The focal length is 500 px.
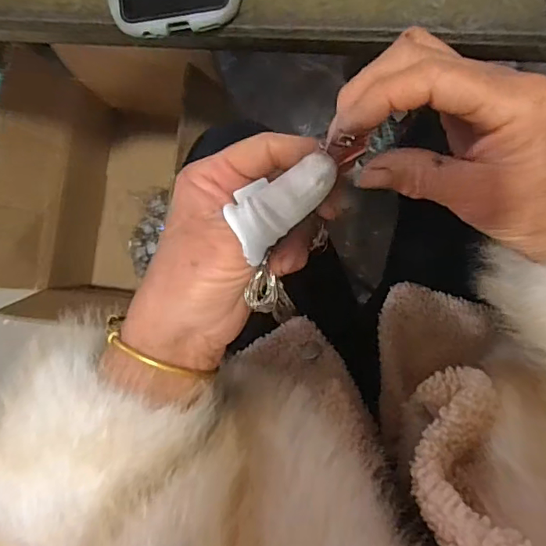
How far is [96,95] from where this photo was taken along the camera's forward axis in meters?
0.943

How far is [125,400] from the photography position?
0.812 feet

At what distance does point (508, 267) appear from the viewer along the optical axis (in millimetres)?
254

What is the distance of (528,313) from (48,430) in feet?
0.810

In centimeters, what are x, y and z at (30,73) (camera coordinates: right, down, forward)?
(-37.9, -31.9, 81.5)

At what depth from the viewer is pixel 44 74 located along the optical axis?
0.840 meters

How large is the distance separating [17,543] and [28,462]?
3.5 centimetres

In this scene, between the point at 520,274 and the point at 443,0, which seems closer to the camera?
the point at 520,274

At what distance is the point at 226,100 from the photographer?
81.8cm

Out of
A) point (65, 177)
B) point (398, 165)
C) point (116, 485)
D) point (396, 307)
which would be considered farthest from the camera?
point (65, 177)

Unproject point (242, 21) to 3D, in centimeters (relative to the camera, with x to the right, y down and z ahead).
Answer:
(-1.9, -16.6, 32.4)

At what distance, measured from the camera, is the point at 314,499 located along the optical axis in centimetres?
20.7

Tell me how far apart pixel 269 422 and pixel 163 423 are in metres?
0.052

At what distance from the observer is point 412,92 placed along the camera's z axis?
0.664 feet

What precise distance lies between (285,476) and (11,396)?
0.499ft

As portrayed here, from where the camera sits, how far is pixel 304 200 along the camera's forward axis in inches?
9.14

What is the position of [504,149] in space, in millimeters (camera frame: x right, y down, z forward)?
(100, -53, 203)

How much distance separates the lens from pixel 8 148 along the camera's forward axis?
80.2 cm

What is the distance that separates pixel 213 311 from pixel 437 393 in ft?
0.462

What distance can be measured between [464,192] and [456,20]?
163mm

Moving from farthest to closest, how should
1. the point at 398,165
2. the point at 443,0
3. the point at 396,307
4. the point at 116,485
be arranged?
the point at 396,307
the point at 443,0
the point at 116,485
the point at 398,165

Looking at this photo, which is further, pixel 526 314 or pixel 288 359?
pixel 288 359

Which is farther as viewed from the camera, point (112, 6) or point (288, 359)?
point (288, 359)
